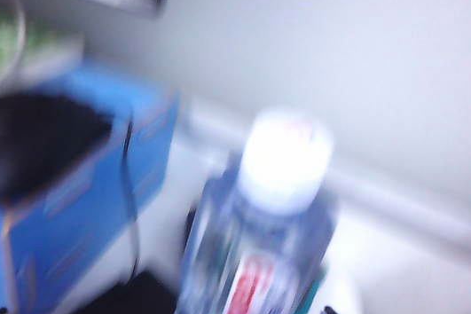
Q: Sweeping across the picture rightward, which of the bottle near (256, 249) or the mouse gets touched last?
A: the bottle
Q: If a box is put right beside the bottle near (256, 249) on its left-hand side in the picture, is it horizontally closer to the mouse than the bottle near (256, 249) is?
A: yes
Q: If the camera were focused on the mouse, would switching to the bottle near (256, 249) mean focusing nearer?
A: yes
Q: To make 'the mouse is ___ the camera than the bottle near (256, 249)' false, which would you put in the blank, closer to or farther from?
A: closer to
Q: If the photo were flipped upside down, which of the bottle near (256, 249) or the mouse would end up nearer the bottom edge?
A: the mouse
